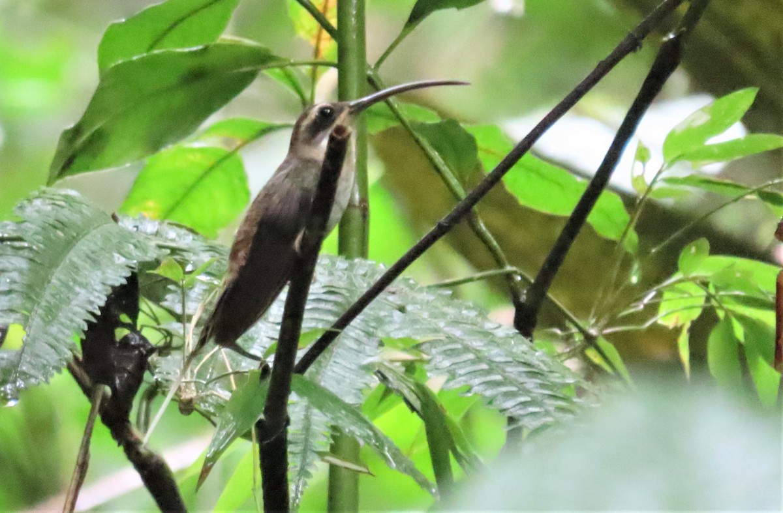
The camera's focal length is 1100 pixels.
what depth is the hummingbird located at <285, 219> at About 0.304 m
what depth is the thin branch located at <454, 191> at About 0.413 m
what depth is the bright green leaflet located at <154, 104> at About 0.430 m
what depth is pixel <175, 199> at About 0.502 m
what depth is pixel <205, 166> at About 0.499 m
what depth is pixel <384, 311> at About 0.324 m
